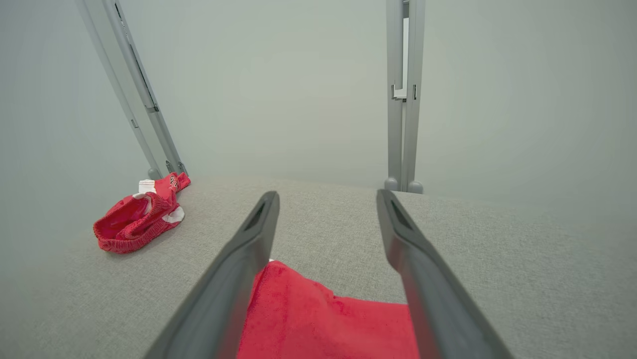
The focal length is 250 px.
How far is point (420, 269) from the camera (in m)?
0.072
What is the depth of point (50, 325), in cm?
27.8
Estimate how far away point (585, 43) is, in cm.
43.4
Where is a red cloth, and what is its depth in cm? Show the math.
Pixel: (147, 213)
Opposite edges: (133, 195), (158, 235)
Size in the image = sqrt((158 - 133)^2 + (235 - 195)^2) = 47 px
Actual size: about 7.3 cm
Distance from the camera = focal length * actual size / size in the image = 250 * 7.3 / 47 = 38.8 cm
